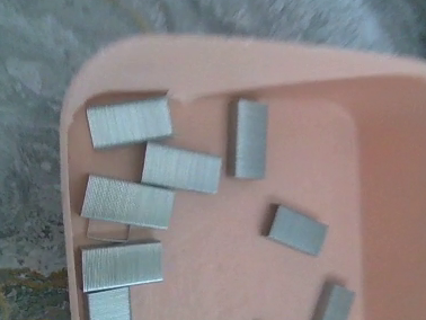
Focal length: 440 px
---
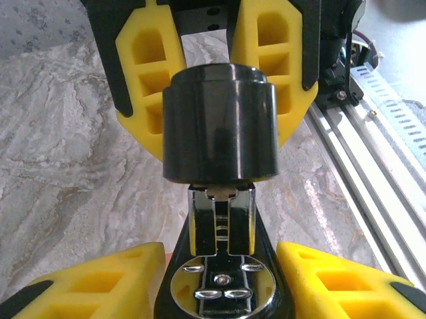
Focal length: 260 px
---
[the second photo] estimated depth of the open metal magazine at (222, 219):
2.9 inches.
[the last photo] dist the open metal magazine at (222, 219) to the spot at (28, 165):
17.2 inches.
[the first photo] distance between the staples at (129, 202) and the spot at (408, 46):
5.8 inches.
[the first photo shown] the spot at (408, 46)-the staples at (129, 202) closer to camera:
The staples at (129, 202).
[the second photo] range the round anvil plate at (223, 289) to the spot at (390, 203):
12.4 inches.
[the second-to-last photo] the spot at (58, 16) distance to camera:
5.2 inches.
